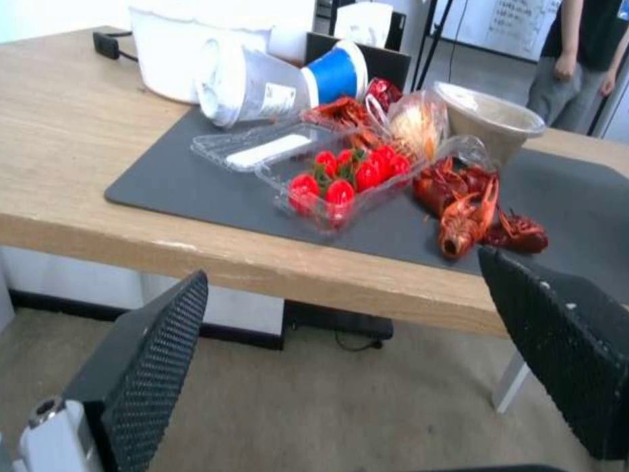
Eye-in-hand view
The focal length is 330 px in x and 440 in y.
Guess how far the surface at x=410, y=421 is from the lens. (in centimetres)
103.8
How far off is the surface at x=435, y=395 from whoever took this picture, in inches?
44.5
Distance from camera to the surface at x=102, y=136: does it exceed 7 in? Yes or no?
yes
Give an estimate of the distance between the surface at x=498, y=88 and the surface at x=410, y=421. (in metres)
2.538
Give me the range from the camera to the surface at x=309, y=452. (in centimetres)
91.1
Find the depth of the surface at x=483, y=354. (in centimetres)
131.5
